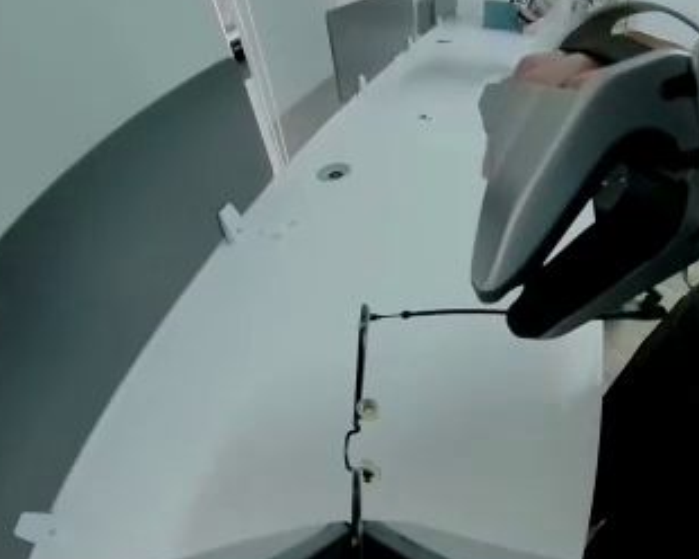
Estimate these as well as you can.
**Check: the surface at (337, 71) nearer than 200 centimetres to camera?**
yes

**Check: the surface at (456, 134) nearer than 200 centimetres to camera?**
yes

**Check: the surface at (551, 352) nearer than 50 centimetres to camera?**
yes

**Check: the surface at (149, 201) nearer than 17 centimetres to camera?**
no

